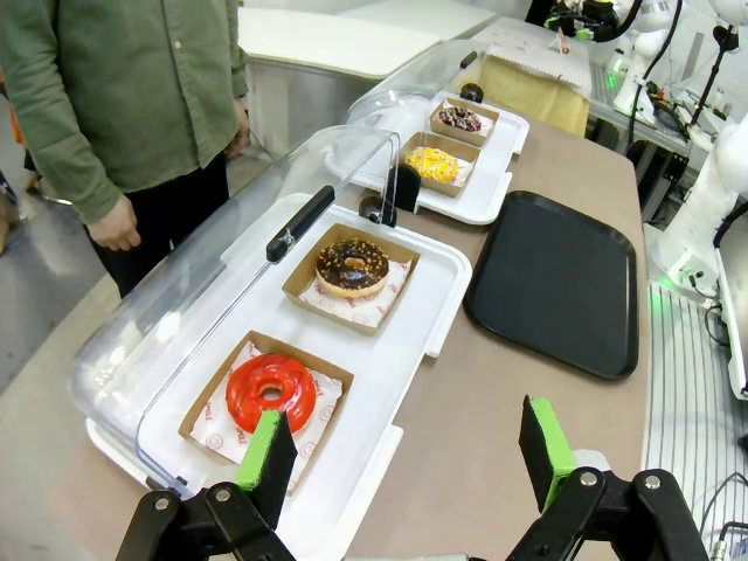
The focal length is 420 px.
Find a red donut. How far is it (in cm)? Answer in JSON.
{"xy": [274, 371], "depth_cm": 41.5}
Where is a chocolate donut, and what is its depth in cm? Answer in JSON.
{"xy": [352, 265], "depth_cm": 54.1}
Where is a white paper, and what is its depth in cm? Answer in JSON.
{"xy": [216, 431], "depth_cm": 40.0}
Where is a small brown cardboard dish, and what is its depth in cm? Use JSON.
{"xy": [302, 277], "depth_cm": 52.3}
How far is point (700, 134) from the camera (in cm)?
137.4
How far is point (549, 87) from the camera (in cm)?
153.6
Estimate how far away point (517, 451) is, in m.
0.42
